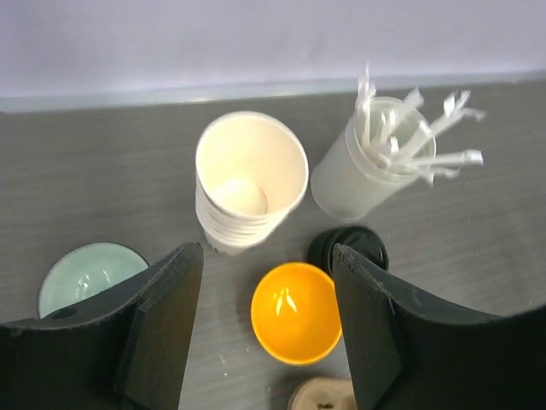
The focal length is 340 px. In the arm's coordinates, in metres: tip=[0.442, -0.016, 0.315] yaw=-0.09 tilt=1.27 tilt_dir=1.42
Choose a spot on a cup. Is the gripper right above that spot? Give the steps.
Cup: pixel (251, 160)
Going straight down, the gripper lands at: (221, 310)
Error right in the image ≈ 0.010 m
Error up in the image ≈ 0.121 m
Image right, in the arm's axes = (cos(yaw), sin(yaw)) = (cos(-0.09), sin(-0.09)) = (0.996, -0.090)
Image up, in the arm's axes = (-sin(yaw), cos(yaw)) = (0.090, 0.996)
Move = error right · image right + error up · image up = 0.010 · (0.996, -0.090) + 0.121 · (0.090, 0.996) = (0.021, 0.120) m
Goal = tip + move = (0.442, -0.016) + (0.021, 0.120) = (0.463, 0.104) m
Length of the move = √(0.021² + 0.120²) = 0.122 m
Lined up (within 0.02 m)? 0.122 ≥ 0.02, so no
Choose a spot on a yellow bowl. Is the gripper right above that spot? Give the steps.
Yellow bowl: pixel (294, 315)
Going straight down, the gripper lands at: (221, 310)
Error right in the image ≈ 0.089 m
Error up in the image ≈ -0.007 m
Image right, in the arm's axes = (cos(yaw), sin(yaw)) = (cos(-0.09), sin(-0.09)) = (0.996, -0.090)
Image up, in the arm's axes = (-sin(yaw), cos(yaw)) = (0.090, 0.996)
Move = error right · image right + error up · image up = 0.089 · (0.996, -0.090) + (-0.007) · (0.090, 0.996) = (0.088, -0.015) m
Goal = tip + move = (0.442, -0.016) + (0.088, -0.015) = (0.530, -0.031) m
Length of the move = √(0.088² + (-0.015)²) = 0.089 m
Lined up (within 0.02 m)? 0.089 ≥ 0.02, so no
